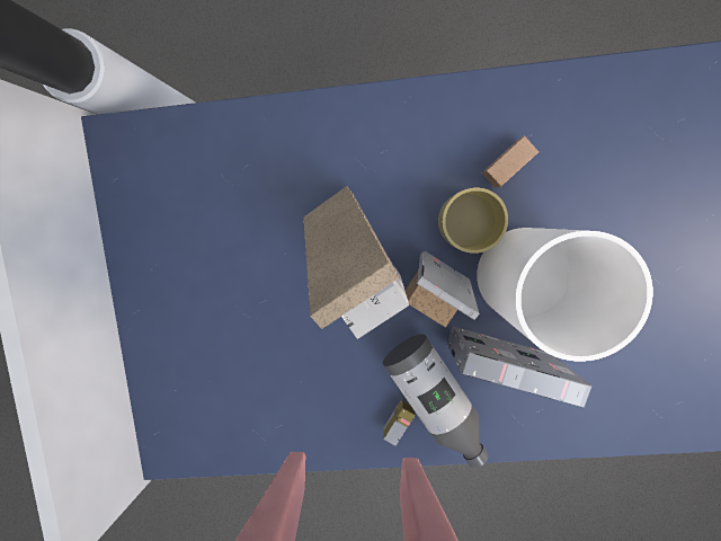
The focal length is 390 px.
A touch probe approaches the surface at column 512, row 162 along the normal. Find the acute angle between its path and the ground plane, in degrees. ~90 degrees
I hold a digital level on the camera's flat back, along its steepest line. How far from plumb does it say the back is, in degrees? ~82 degrees
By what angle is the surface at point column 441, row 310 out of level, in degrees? ~0 degrees
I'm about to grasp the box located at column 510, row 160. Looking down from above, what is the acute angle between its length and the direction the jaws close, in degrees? ~46 degrees
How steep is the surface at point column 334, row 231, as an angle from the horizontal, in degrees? ~69 degrees
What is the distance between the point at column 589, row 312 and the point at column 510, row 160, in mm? ~200 millimeters
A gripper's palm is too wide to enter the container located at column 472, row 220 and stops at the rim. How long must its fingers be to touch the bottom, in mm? ~42 millimeters
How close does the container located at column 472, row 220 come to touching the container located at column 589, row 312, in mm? ~5 millimeters
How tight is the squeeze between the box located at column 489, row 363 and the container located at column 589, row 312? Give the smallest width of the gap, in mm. ~32 millimeters
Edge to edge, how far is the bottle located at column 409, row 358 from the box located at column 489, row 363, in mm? ~15 millimeters
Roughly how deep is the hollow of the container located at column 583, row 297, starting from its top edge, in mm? ~152 millimeters
